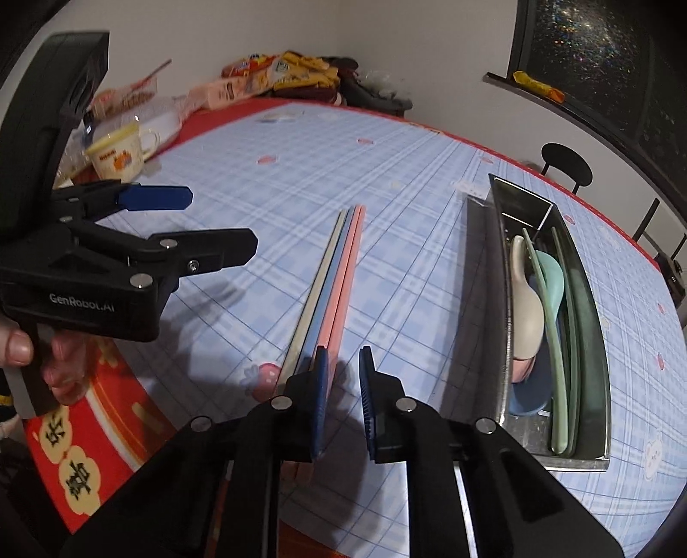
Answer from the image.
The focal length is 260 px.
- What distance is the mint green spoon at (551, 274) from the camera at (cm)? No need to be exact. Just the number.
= 17
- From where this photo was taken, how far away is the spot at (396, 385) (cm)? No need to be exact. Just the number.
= 9
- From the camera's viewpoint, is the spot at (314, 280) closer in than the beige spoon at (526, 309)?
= nope
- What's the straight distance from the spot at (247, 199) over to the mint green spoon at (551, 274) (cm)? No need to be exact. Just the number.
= 30
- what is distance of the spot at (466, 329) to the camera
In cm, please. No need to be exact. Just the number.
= 17
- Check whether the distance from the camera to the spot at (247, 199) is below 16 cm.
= nope
